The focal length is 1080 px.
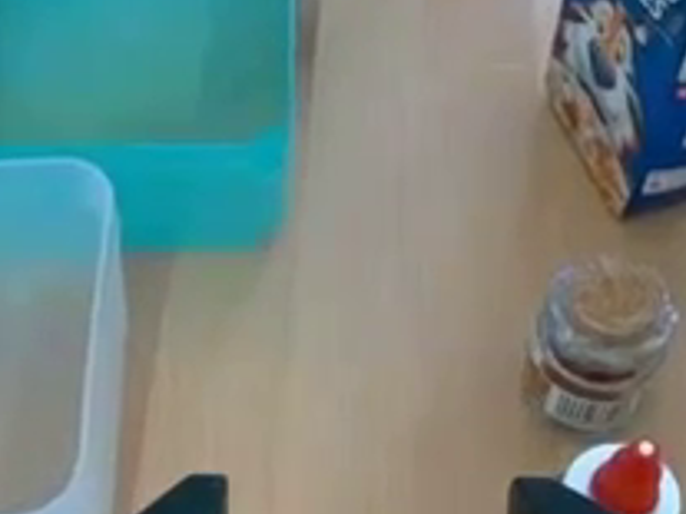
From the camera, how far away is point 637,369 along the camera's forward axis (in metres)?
0.328

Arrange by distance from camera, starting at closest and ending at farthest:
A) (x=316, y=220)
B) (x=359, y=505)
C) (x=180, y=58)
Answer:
(x=359, y=505) → (x=316, y=220) → (x=180, y=58)

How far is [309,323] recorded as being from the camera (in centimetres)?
39.1

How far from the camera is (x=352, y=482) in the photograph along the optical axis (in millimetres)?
354

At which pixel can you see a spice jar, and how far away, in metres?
(604, 343), 0.323 metres

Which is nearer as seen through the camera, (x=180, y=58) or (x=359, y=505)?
(x=359, y=505)

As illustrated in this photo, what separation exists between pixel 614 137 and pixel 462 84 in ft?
0.263

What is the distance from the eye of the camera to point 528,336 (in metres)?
0.360

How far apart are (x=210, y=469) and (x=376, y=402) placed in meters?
0.062

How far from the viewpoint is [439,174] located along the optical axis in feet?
1.411

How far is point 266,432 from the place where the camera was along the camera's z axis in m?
0.365

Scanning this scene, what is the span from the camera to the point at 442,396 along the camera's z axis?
37.3 centimetres

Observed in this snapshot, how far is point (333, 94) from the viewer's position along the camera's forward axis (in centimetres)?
45.6

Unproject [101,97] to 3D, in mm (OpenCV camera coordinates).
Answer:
(-104, -67, 457)

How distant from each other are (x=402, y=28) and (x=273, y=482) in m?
0.219

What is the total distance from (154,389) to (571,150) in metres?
0.190

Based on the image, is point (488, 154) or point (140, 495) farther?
point (488, 154)

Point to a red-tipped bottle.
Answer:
(621, 489)

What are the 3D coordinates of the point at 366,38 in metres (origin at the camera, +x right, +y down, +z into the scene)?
(0.009, -0.094, 0.475)
